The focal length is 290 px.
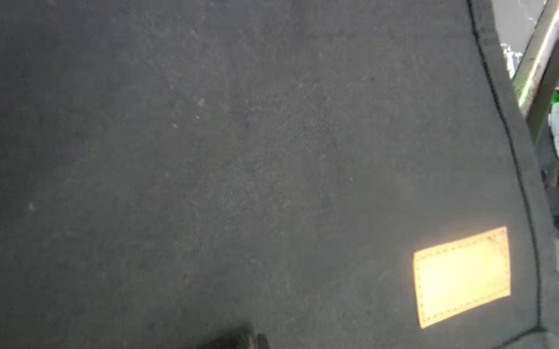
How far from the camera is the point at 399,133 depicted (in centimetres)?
12.0

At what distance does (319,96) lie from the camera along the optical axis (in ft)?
0.349

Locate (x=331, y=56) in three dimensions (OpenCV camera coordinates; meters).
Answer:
(0.019, -0.040, 0.109)

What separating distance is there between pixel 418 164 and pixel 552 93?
0.139 metres

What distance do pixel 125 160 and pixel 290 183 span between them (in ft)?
0.173

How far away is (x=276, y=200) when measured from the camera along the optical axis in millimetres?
97

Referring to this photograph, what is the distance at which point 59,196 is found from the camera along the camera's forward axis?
0.072 m

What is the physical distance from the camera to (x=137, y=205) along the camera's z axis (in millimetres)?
80

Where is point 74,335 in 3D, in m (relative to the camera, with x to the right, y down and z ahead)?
(-0.057, 0.042, 0.072)

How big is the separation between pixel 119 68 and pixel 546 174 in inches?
8.67

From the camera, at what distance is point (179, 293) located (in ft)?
0.273

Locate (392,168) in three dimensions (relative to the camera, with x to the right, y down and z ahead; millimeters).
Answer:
(44, -2, 118)

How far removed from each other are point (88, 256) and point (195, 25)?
0.234 ft

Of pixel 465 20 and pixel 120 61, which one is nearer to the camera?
pixel 120 61

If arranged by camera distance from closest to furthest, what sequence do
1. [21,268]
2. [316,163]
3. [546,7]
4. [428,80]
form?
[21,268] < [316,163] < [428,80] < [546,7]

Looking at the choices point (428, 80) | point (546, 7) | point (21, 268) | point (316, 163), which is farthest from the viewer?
point (546, 7)

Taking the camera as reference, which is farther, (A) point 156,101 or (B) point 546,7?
(B) point 546,7

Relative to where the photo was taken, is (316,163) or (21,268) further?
(316,163)

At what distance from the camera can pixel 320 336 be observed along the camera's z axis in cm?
10.1

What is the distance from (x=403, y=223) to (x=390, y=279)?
21 mm

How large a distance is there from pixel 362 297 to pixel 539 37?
0.661 ft

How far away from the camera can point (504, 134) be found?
14.7 centimetres

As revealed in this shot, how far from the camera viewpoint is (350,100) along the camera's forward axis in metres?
0.112
